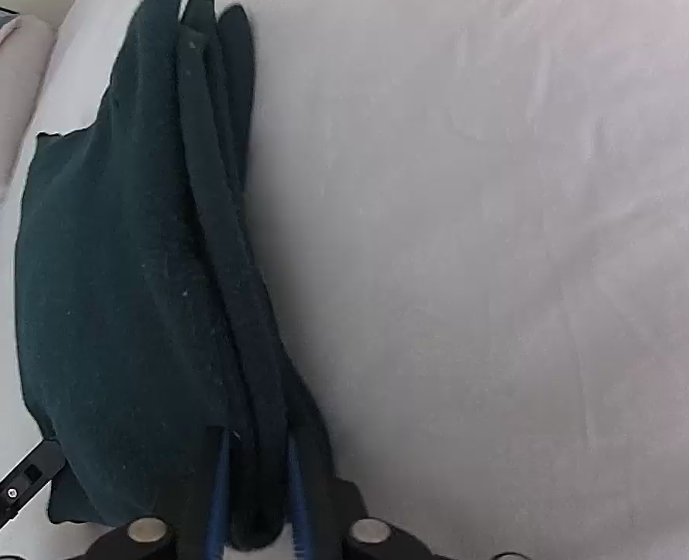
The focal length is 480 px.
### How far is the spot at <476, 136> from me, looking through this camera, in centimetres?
10.8 centimetres

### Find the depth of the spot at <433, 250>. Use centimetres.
11.0 centimetres

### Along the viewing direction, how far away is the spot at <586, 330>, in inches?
3.2 inches

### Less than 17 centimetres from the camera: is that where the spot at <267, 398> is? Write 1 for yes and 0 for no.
1

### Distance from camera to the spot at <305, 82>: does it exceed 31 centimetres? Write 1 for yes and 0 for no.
0

